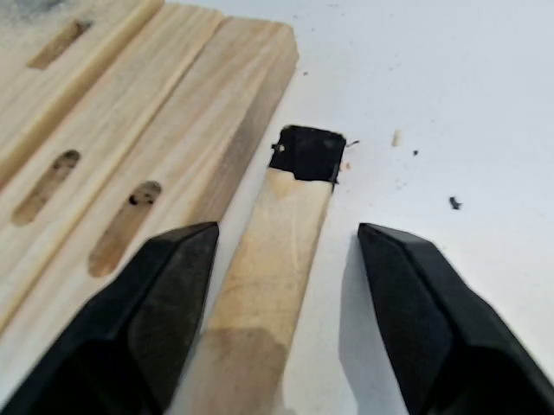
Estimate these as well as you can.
Am I right that the spot at (301, 251) is closer to the camera than the spot at (331, 70), or not? Write 1 for yes and 0 for no. 1
How far is the spot at (118, 210) from where the picture was taken? Measure in centimetres. Answer in a sentence. The camera's distance to the spot at (118, 210) comes out to 9.7cm.
Can you tell how far the spot at (382, 176) is from the camera? Measure in centimetres. Answer in a sentence. The distance from the camera to the spot at (382, 176) is 11.3cm.
Say the depth of the spot at (238, 130). Measure in centimetres. Answer in a sentence. The spot at (238, 130) appears at a camera distance of 10.9cm.
Measure the straight-line distance from the spot at (238, 130) to the spot at (150, 115). Measure in centimetres. Answer in a sentence. Between the spot at (238, 130) and the spot at (150, 115), the distance is 3.9cm.
In the actual world, the spot at (382, 176) is how far from the spot at (301, 251)? Measure in centimetres. Answer in a sentence. The distance separating the spot at (382, 176) and the spot at (301, 251) is roughly 5.3cm.
